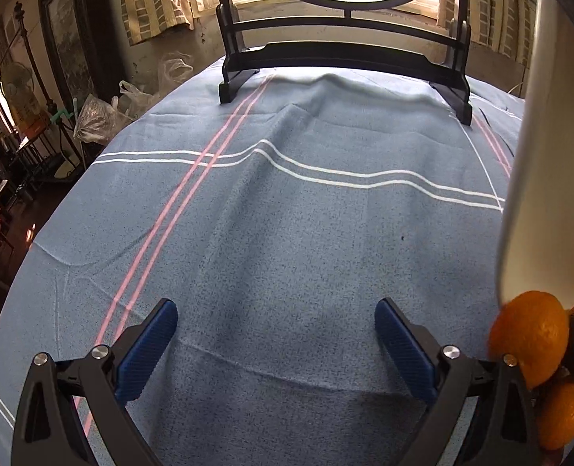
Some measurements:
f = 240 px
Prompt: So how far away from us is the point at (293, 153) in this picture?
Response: Approx. 194 mm.

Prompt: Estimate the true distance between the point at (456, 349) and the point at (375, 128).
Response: Approx. 220 mm.

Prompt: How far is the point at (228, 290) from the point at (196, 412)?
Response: Approx. 67 mm.

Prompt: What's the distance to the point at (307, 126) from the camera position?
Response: Approx. 222 mm.

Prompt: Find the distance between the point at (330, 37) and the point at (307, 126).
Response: Approx. 878 mm.

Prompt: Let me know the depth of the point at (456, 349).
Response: Approx. 65 mm.

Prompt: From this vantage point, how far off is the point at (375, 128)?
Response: Approx. 224 mm.

